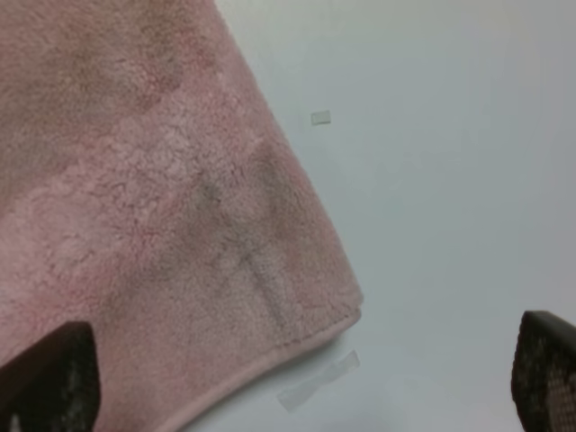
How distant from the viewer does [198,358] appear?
21.2 centimetres

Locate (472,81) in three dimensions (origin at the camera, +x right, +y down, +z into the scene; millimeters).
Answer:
(92, -69, 277)

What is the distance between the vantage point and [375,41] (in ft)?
0.853

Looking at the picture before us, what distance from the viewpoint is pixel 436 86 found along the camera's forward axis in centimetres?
27.1

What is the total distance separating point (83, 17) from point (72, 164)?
0.168 feet

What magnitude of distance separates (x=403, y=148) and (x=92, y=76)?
0.476 feet

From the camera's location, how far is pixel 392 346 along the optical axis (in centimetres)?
27.0

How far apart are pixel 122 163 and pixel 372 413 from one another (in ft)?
0.549

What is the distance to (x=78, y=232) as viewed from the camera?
19.8 centimetres

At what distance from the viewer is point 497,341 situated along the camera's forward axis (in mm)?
289

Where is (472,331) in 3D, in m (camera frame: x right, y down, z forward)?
(0.094, 0.058, 0.284)

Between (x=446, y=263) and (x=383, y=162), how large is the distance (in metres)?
0.061

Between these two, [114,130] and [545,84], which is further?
[545,84]

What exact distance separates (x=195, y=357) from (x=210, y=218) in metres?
0.054

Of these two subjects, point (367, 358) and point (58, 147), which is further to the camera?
point (367, 358)

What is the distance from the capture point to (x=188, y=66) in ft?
0.652

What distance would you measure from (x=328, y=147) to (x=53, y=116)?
0.387ft

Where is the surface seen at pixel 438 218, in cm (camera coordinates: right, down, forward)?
(7.5, 0.0, 27.5)

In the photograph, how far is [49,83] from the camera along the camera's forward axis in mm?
194

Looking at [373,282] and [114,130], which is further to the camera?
[373,282]

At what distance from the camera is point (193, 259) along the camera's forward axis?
0.209m
